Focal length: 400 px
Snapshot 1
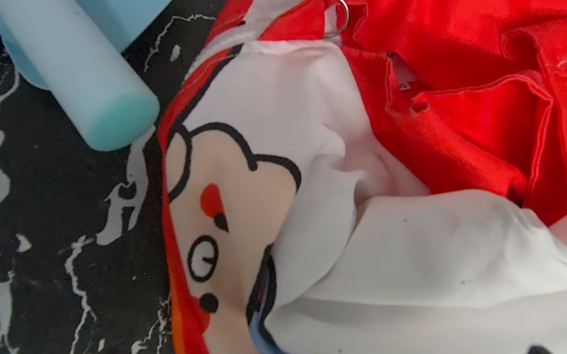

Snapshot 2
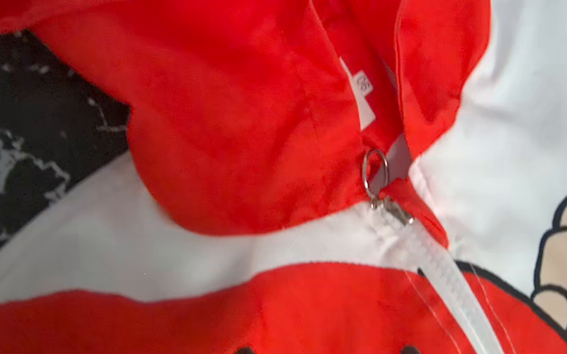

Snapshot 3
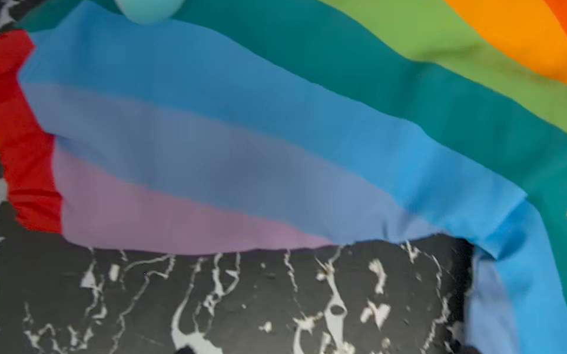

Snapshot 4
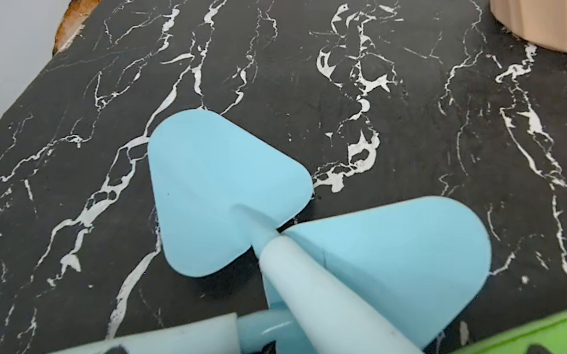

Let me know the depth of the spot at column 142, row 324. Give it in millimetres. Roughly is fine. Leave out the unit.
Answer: 181
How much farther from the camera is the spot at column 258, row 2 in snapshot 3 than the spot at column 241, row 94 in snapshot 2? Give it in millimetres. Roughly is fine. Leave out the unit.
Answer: 31
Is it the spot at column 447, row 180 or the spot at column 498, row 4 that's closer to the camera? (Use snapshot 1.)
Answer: spot at column 447, row 180
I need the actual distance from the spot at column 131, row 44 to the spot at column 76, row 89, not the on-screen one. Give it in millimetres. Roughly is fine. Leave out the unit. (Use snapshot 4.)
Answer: 50
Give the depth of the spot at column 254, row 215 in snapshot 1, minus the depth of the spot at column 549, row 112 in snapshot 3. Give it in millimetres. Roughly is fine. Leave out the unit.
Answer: -42
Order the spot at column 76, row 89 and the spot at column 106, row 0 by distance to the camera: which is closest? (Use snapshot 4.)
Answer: spot at column 76, row 89
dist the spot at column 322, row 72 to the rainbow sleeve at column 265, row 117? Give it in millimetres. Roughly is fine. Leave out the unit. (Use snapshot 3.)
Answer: 33
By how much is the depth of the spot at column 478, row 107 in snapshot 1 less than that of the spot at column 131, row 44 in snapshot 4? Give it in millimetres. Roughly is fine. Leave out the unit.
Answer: 154
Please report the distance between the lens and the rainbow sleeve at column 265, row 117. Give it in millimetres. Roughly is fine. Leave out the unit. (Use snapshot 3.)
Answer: 169
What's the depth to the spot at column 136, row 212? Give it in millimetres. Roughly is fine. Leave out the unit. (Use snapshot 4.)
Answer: 216
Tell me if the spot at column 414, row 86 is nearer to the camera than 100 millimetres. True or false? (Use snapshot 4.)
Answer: False.
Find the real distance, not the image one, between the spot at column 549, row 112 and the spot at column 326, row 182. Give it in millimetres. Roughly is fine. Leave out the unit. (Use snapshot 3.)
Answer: 115
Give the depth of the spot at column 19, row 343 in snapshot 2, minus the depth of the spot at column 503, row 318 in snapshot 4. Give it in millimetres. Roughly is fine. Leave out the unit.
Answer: -22
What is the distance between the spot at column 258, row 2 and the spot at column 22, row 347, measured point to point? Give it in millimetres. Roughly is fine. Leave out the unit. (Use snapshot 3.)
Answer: 162
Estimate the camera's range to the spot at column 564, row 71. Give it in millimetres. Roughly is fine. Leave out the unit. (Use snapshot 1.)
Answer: 169
